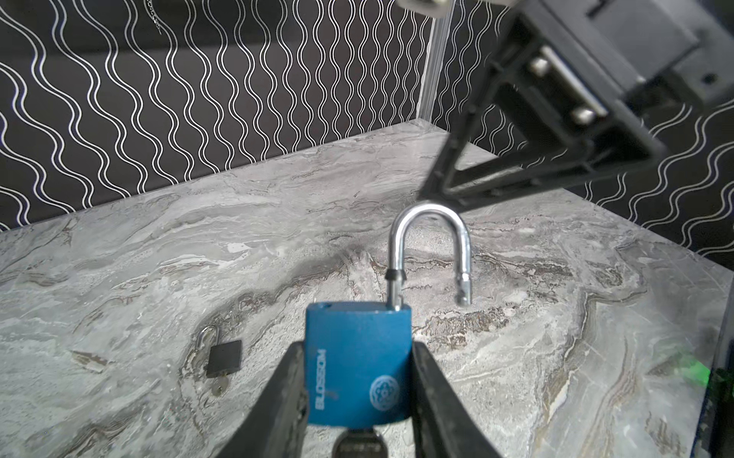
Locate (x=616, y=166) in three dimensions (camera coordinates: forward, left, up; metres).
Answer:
(0.090, -0.090, 0.016)

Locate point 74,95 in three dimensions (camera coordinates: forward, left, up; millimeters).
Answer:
(402, 449, 173)

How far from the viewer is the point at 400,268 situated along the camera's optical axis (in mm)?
93

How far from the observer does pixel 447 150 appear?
4.54 inches

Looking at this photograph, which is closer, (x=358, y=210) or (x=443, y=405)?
(x=443, y=405)

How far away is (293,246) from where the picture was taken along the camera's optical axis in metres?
0.407

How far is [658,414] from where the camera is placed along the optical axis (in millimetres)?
265

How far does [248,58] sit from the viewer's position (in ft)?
1.695

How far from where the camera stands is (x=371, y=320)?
0.085 meters

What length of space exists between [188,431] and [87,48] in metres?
0.515

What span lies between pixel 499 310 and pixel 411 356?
316 millimetres

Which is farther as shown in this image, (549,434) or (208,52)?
(208,52)

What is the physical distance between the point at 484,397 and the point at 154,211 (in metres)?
0.554

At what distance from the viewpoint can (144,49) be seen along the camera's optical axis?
1.390 feet

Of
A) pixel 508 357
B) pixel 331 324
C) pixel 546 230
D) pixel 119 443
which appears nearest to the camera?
pixel 331 324

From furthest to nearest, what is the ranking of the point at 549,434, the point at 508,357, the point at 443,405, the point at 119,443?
the point at 508,357
the point at 549,434
the point at 119,443
the point at 443,405

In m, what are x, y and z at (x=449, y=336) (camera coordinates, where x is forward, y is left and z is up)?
(0.315, -0.109, -0.141)

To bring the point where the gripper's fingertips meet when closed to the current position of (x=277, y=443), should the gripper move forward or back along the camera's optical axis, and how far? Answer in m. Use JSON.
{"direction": "back", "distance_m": 0.033}

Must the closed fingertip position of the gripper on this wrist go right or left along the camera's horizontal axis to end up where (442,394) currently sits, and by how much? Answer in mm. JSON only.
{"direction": "right", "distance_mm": 22}

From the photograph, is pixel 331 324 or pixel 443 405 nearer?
pixel 443 405

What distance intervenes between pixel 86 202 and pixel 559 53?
0.690m

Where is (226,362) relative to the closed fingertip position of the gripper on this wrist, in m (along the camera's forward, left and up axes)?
(0.177, 0.141, -0.095)

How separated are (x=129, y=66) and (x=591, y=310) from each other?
0.784m

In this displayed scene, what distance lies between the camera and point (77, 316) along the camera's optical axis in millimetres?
308

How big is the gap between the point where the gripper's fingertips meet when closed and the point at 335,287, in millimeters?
269

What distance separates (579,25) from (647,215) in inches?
26.16

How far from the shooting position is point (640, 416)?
0.864 feet
